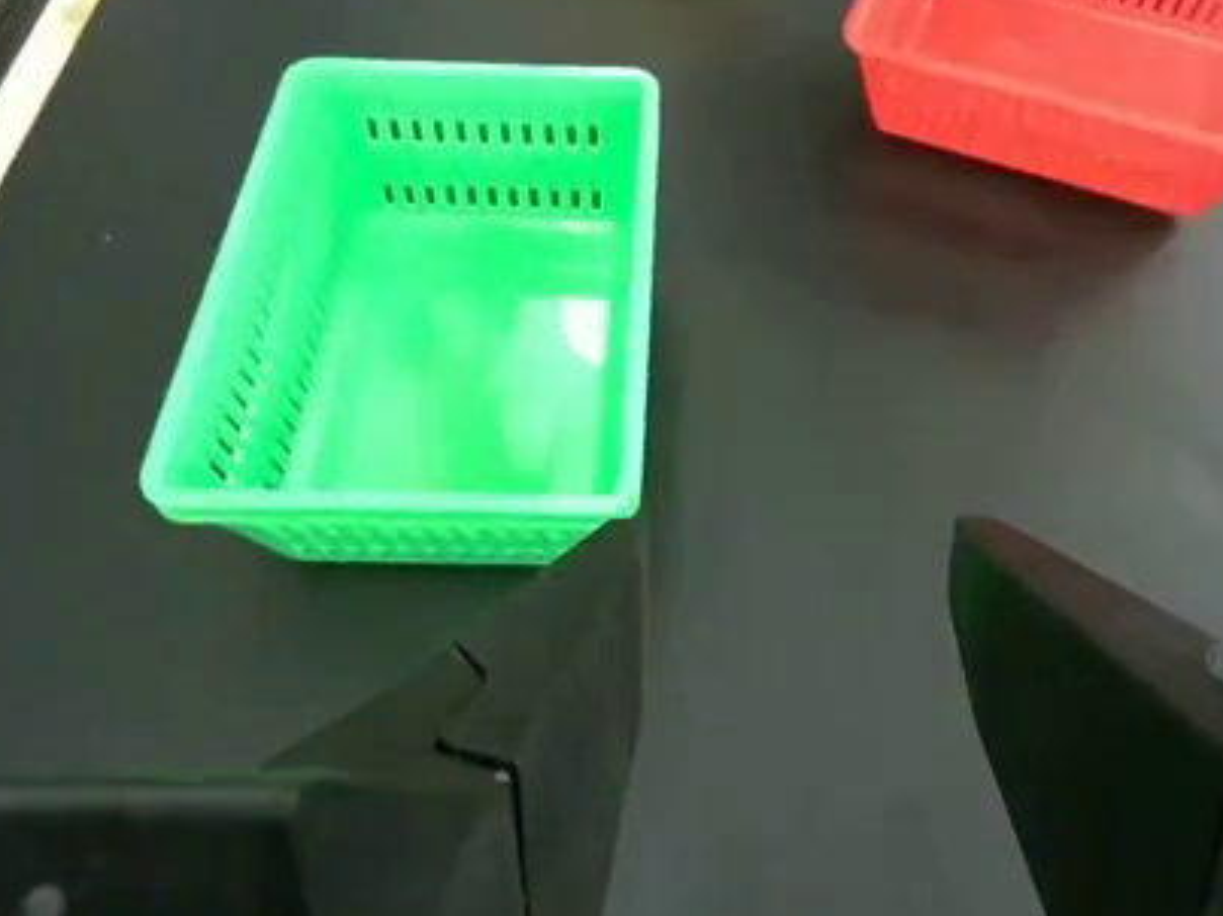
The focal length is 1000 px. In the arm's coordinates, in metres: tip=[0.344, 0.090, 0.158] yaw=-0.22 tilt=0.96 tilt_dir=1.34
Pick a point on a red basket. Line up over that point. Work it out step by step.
Red basket: pixel (1090, 43)
Spot straight below the gripper: (768, 855)
Error right in the image ≈ 0.138 m
Error up in the image ≈ 0.309 m
Image right, in the arm's axes = (cos(yaw), sin(yaw)) = (cos(-0.22), sin(-0.22)) = (0.976, -0.218)
Image up, in the arm's axes = (-sin(yaw), cos(yaw)) = (0.218, 0.976)
Move = error right × image right + error up × image up = 0.138 × (0.976, -0.218) + 0.309 × (0.218, 0.976) = (0.202, 0.271) m
New position = tip + move = (0.344, 0.090) + (0.202, 0.271) = (0.546, 0.361) m
Length of the move = √(0.202² + 0.271²) = 0.338 m
Lined up to begin with (within 0.02 m)? 0.338 ≥ 0.02, so no
